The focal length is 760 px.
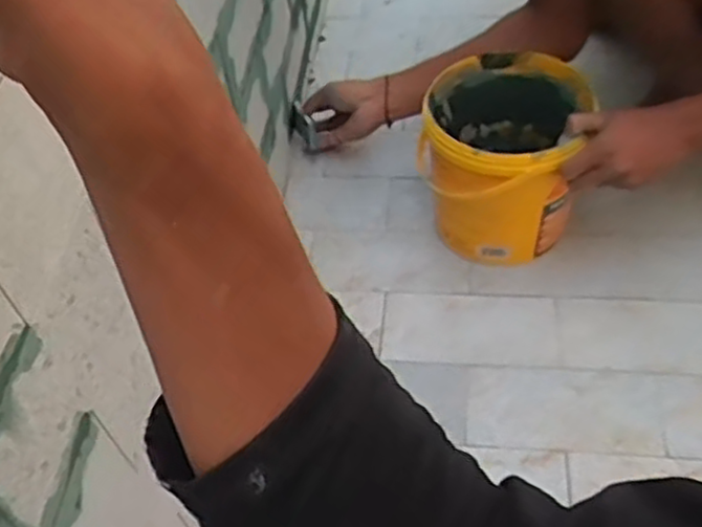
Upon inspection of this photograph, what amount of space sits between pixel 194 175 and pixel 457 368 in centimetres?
71.2

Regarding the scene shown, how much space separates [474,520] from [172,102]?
0.171 metres

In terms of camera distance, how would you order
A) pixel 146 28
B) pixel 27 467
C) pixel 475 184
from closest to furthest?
pixel 146 28 < pixel 27 467 < pixel 475 184

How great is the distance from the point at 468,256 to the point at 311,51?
20.84 inches

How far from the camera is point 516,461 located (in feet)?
2.618

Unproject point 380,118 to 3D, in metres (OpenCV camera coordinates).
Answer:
(0.040, -0.192, 1.020)

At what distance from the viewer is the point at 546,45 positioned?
3.610 ft

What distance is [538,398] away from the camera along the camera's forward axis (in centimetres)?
82.8

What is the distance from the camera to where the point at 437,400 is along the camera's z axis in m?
0.833

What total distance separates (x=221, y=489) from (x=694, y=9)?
72.9 cm

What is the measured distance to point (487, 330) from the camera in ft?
2.905

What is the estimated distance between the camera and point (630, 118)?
776mm

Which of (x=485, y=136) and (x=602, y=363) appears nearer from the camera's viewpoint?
(x=602, y=363)

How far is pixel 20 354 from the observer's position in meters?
0.395

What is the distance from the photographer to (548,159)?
80.1cm

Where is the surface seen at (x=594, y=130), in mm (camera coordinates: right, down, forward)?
(255, -139, 803)

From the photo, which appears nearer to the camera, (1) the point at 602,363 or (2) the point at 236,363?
(2) the point at 236,363

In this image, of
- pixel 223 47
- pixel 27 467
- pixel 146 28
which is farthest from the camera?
pixel 223 47

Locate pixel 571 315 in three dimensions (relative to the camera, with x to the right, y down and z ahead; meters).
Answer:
(0.260, 0.062, 0.894)

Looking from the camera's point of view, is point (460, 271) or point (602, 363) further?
point (460, 271)

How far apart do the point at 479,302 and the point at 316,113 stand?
36.5 centimetres

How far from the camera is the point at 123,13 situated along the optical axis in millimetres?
161

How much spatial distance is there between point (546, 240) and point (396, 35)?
54.8cm
